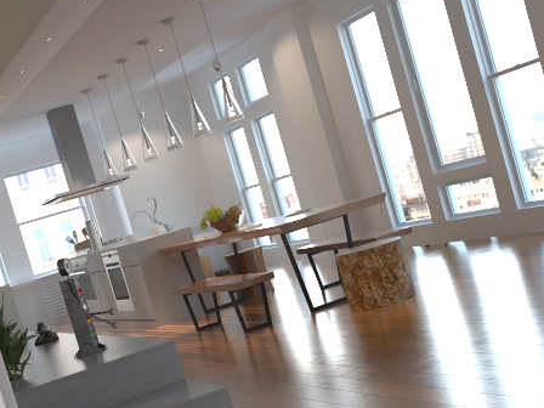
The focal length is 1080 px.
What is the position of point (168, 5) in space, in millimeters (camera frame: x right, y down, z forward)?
(-800, -1511, 8350)

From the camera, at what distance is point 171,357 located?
18.0 ft

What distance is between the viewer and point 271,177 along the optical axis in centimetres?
1350

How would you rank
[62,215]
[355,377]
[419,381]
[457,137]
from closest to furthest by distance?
[419,381], [355,377], [457,137], [62,215]

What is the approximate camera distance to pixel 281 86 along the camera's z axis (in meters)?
12.2

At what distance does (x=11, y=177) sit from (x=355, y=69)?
5.85 meters

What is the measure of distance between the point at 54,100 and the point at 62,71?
1.78 meters

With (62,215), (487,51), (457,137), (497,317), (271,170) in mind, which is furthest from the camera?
(62,215)

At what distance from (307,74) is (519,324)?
21.7 ft

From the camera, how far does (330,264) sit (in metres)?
11.6

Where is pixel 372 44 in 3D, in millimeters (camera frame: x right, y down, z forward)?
(962, -1541, 10762)

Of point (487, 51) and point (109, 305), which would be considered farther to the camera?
point (109, 305)

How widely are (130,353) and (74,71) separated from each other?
5.18 meters

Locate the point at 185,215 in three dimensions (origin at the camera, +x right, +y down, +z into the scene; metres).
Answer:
(-1.21, 0.16, 15.00)

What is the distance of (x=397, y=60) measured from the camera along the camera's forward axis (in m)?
10.2

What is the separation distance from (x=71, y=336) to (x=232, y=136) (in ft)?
23.7

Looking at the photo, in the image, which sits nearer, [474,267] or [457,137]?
[474,267]

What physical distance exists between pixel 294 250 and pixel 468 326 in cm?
770

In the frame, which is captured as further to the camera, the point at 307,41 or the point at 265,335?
the point at 307,41

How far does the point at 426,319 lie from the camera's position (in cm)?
621

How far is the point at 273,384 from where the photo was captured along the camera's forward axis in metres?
5.54

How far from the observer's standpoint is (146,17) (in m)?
8.55

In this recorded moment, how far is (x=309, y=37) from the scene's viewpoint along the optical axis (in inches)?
457
